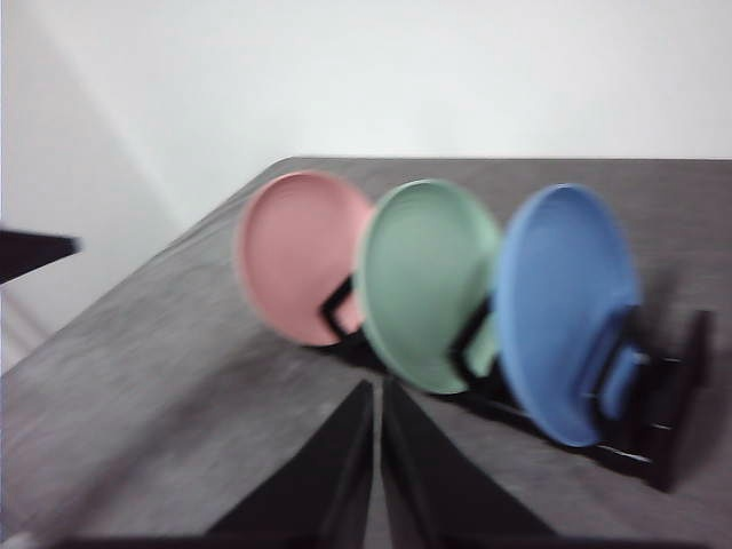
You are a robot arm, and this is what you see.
Question: How far does the camera sit from the point at column 90, row 188? Tell me briefly.
Answer: In this image, the depth of the point at column 90, row 188 is roughly 59.4 in.

Question: How far does the camera sit from the point at column 528, row 47? Tell me briefly.
Answer: In this image, the depth of the point at column 528, row 47 is roughly 27.9 in.

Question: How far does the camera sit from the point at column 176, row 229? Tell me briefly.
Answer: In this image, the depth of the point at column 176, row 229 is roughly 68.4 in.

Question: How far does the camera sit from the point at column 276, row 284? Tell me briefly.
Answer: In this image, the depth of the point at column 276, row 284 is roughly 22.6 in.

